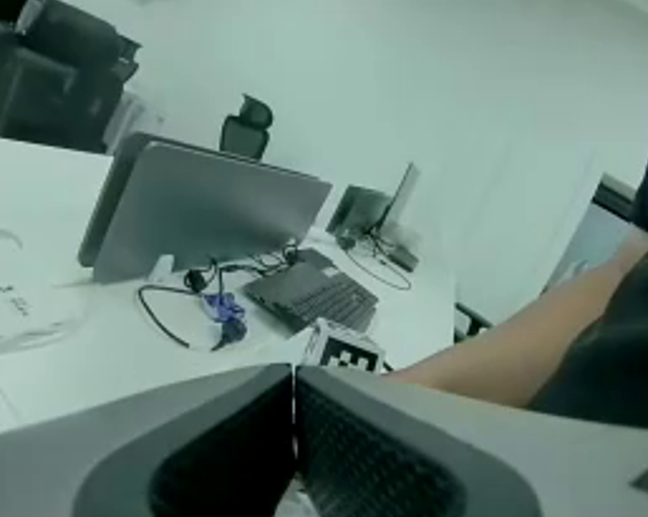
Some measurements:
How far back from the lens is the grey laptop at pixel column 205, row 205? Reply in plain English.
Roughly 0.67 m from the viewpoint.

In terms of distance to the camera, which is greater: the spot at column 218, row 215 or the spot at column 11, row 134? Reply in plain English.
The spot at column 11, row 134 is further away.

How far is the spot at column 379, row 124 from me, looking through this camera? Reply in plain English.
I'd say 2.50 m.

How far does the camera sit from the spot at column 266, row 3? Reply in plain English.
2.63 m from the camera.

How far off is the spot at column 142, row 59 from whoever took this picture? Reply in plain English.
Close to 3.08 m.

How far is the grey laptop at pixel column 205, row 205 away from the spot at column 225, row 127? Reply in plain English.
The distance is about 1.54 m.

Looking at this photo, is the spot at column 84, row 175 farther from the camera than the spot at column 225, row 127? Write 1 for yes and 0 for no.
0

